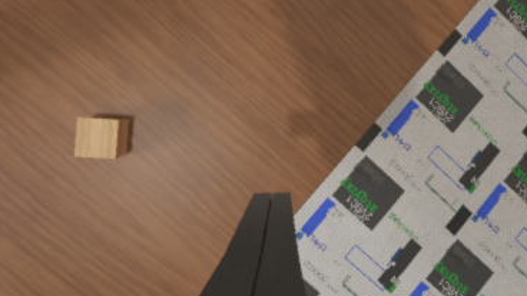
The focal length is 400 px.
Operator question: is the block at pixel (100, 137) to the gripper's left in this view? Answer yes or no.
yes
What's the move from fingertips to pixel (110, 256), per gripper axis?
left: 180 millimeters, down: 161 millimeters, forward: 233 millimeters
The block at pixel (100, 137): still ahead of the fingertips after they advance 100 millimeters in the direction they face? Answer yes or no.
yes
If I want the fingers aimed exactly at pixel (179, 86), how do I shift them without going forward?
left: 114 millimeters, up: 8 millimeters
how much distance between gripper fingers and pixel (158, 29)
approximately 324 millimeters
